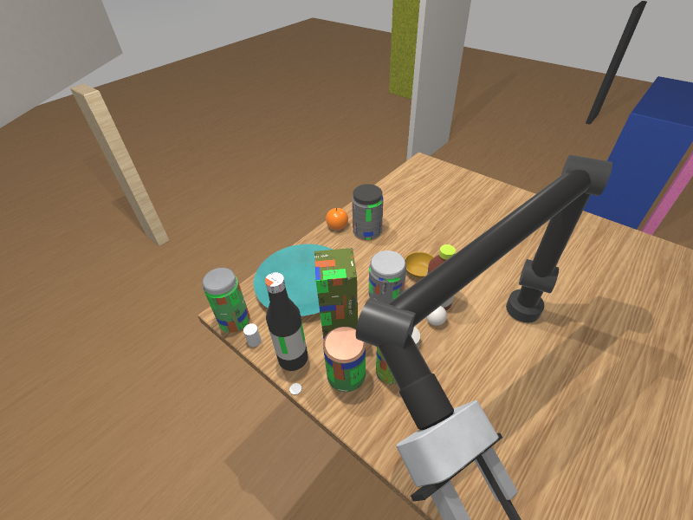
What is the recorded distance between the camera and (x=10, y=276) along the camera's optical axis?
7.113 feet

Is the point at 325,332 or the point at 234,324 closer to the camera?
the point at 325,332

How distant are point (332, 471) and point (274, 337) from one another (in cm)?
95.3

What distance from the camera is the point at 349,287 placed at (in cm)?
66.8

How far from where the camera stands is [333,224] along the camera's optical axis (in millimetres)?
1024

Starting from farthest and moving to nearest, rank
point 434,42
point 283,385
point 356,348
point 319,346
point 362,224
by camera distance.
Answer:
1. point 434,42
2. point 362,224
3. point 319,346
4. point 283,385
5. point 356,348

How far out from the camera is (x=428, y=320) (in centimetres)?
81.0

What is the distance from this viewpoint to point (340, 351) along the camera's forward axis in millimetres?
660

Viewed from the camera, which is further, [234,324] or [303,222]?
[303,222]

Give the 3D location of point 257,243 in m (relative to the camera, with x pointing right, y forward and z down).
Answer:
(-0.524, 2.296, -0.095)

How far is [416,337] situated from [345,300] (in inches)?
7.29

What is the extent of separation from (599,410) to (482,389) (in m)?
0.197

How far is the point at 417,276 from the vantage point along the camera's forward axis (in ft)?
2.927

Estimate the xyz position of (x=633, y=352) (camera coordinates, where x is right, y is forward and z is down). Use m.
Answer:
(0.563, 0.763, 0.181)

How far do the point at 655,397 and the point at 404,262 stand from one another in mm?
509

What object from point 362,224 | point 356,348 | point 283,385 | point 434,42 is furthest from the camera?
point 434,42

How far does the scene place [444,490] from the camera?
0.379m

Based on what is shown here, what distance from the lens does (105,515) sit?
1329mm

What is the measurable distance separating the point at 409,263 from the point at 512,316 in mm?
258

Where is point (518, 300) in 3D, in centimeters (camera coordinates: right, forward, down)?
(36.0, 81.6, 8.4)

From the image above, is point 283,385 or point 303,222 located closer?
point 283,385

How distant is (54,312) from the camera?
197.5 cm

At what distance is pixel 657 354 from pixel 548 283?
0.859 feet
